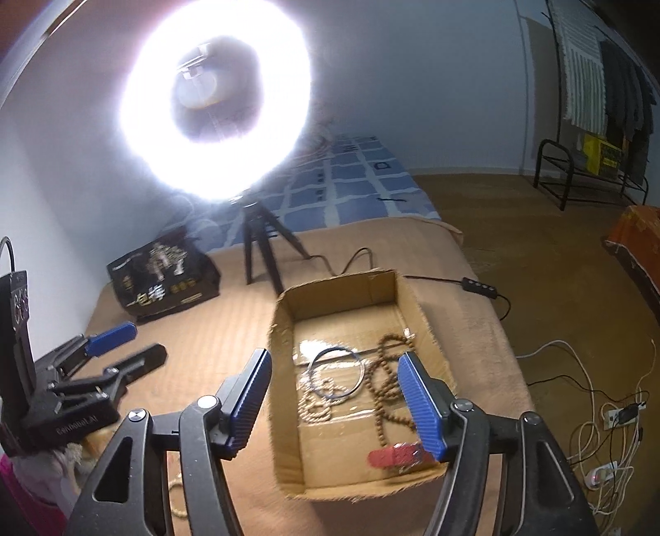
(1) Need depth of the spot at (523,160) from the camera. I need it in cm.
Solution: Approx. 133 cm
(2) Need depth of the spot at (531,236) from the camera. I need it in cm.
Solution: Approx. 93 cm
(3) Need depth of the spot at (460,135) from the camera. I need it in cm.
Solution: Approx. 130 cm
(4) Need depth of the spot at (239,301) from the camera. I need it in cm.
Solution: Approx. 45 cm
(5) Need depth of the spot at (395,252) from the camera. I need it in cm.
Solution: Approx. 47 cm
